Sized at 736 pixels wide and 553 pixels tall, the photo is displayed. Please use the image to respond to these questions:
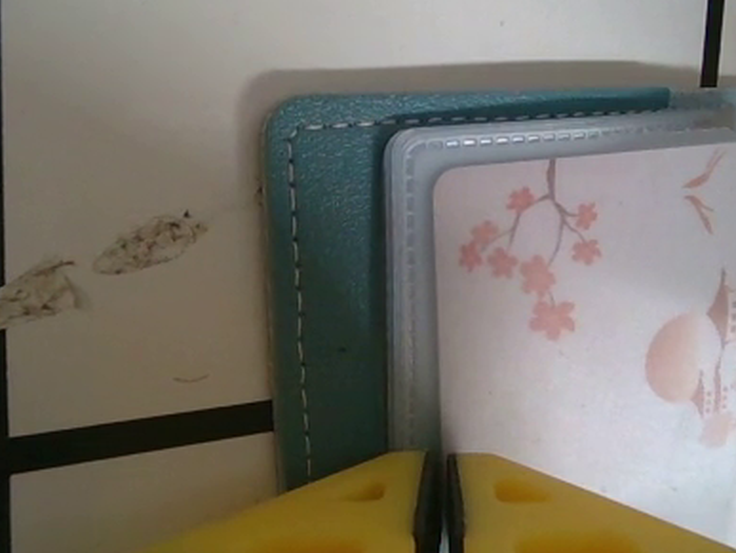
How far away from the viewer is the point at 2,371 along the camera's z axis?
77 millimetres

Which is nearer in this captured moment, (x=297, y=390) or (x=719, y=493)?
(x=297, y=390)

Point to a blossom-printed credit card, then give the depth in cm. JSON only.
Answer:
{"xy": [622, 325], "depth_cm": 9.8}

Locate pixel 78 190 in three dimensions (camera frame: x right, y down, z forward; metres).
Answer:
(-0.029, -0.009, 0.077)

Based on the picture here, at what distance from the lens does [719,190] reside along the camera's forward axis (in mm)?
98

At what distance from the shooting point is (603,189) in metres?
0.093

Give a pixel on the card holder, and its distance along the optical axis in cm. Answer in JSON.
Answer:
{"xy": [322, 305], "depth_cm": 8.8}

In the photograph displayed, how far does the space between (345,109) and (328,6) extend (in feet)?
0.038

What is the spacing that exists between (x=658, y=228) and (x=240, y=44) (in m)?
0.058

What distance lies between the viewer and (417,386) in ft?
0.300

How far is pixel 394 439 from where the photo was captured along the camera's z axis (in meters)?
0.094

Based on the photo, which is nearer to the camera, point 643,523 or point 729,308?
point 643,523

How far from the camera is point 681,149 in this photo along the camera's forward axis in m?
0.095

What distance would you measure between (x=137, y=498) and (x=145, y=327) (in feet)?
0.063

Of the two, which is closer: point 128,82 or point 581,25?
point 128,82

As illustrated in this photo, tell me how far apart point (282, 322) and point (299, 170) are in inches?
0.68

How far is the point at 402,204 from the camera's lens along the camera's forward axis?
86 millimetres

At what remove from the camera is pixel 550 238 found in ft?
0.301

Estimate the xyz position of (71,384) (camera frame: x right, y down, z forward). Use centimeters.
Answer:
(-3.0, 1.1, 8.1)
